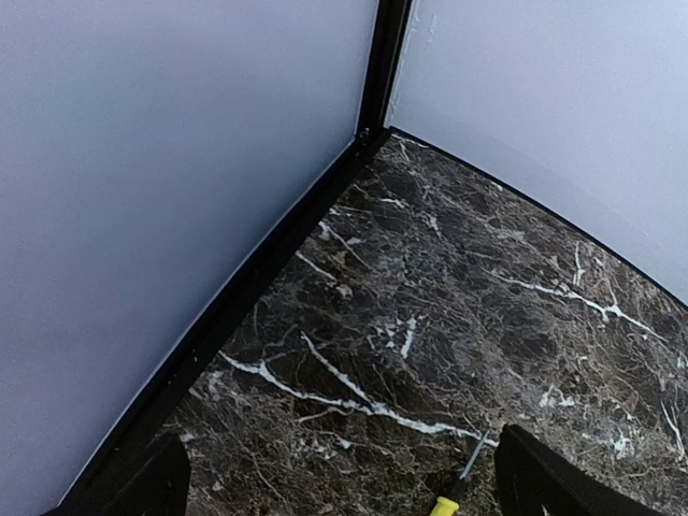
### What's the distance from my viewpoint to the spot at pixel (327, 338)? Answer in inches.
About 12.2 in.

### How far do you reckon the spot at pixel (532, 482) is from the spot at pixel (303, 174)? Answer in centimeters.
About 37.5 cm.

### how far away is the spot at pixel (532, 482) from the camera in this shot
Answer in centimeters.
About 6.9 cm.

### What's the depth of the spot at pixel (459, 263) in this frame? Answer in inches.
About 14.4 in.

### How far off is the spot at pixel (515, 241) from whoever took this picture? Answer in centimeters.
About 38.9 cm.

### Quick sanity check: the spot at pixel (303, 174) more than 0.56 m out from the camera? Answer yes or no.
No.

